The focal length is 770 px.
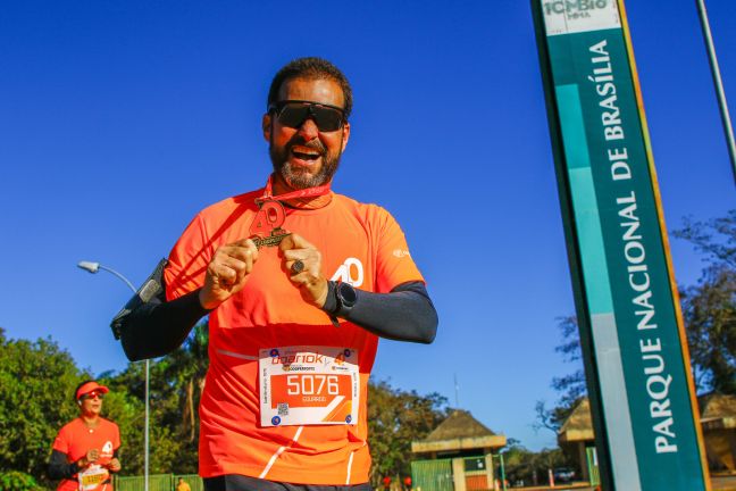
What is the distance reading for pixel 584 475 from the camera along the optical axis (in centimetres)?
5416

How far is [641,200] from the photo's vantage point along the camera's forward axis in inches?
85.1

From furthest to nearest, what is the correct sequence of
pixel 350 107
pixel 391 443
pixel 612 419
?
pixel 391 443 → pixel 350 107 → pixel 612 419

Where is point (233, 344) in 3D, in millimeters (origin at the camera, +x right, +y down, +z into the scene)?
(-433, 320, 2480)

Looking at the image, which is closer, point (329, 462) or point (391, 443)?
point (329, 462)

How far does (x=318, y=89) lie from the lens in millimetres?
2805

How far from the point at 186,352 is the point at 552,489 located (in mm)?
25405

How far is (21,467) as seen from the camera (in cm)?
3459

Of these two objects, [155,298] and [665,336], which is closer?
[665,336]

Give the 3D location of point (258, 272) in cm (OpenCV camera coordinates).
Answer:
(-36, 9, 255)

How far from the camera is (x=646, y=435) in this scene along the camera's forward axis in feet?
6.68

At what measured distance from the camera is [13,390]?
35312 mm

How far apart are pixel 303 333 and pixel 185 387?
47941 millimetres

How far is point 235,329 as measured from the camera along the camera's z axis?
247 cm

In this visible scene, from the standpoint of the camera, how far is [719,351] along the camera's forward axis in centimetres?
3794

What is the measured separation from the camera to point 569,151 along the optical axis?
7.31ft

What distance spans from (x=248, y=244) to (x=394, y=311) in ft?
1.63

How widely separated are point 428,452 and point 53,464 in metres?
50.1

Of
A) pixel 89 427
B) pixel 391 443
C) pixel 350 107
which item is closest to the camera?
pixel 350 107

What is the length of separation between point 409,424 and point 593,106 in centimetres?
5988

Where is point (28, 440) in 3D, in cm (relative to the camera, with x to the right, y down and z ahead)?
(-1506, 865, 3422)

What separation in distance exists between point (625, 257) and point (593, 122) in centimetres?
41

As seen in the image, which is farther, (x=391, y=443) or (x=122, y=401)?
(x=391, y=443)
